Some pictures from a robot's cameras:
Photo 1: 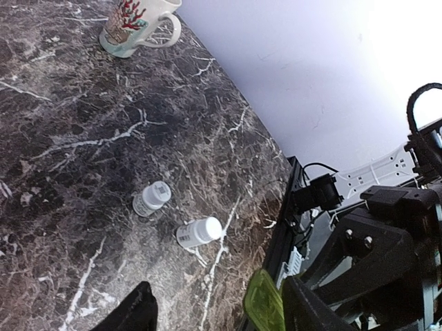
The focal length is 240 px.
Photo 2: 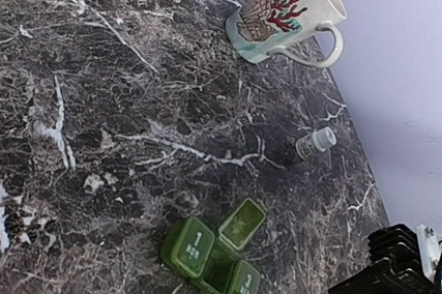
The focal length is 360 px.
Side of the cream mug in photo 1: left.
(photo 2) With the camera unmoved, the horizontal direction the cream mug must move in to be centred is left.
